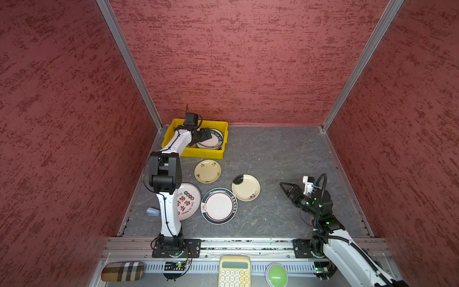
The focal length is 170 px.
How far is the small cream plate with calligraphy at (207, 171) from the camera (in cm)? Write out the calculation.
True span ≈ 15.3 cm
Opposite edges: (207, 158), (207, 184)
Span in pixels = 184 − 158 = 26 px
Distance = focal length × true span / span in pixels = 170 × 15.3 / 26 = 100.0 cm
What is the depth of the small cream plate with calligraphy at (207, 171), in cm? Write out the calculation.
True span ≈ 15.9 cm
Opposite edges: (193, 171), (221, 171)
Span in pixels = 221 − 193 = 28 px
Distance = focal length × true span / span in pixels = 170 × 15.9 / 28 = 96.5 cm
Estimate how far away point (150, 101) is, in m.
1.10
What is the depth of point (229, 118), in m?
1.24
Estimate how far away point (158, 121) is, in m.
1.23
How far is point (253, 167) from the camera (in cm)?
103.3
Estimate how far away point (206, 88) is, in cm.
104.3
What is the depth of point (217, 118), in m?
1.24
